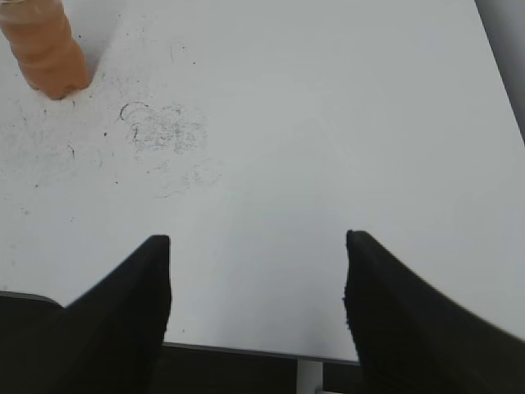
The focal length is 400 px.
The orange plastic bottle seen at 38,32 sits 33.9 cm from the camera.
